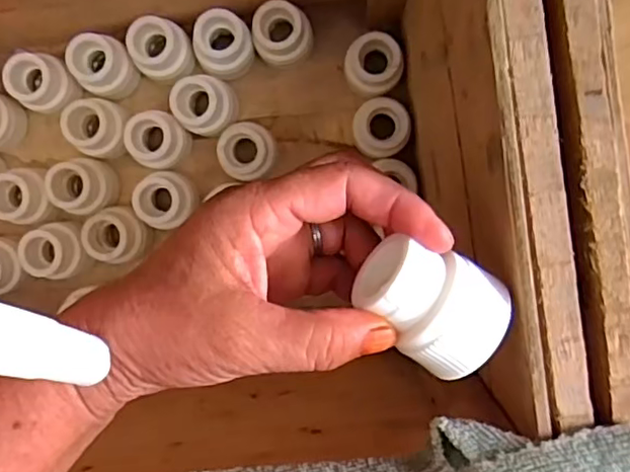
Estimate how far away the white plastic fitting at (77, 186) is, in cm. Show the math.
Edges: (45, 186), (119, 186)
True span ~ 5.6 cm
Span in the image = 119 - 45 = 74 px
Focal length ~ 600 px
Distance from the camera = focal length * true span / span in the image = 600 * 5.6 / 74 = 45.4 cm
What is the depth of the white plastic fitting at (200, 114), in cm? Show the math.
Edges: (168, 105), (237, 105)
True span ~ 5.1 cm
Span in the image = 237 - 168 = 69 px
Distance from the camera = focal length * true span / span in the image = 600 * 5.1 / 69 = 44.3 cm
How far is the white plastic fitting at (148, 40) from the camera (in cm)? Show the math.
Edges: (126, 47), (191, 47)
True span ~ 4.9 cm
Span in the image = 191 - 126 = 65 px
Distance from the camera = focal length * true span / span in the image = 600 * 4.9 / 65 = 45.2 cm
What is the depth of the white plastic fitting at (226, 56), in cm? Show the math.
Edges: (223, 8), (223, 79)
True span ~ 5.2 cm
Span in the image = 79 - 8 = 71 px
Distance from the camera = focal length * true span / span in the image = 600 * 5.2 / 71 = 43.9 cm
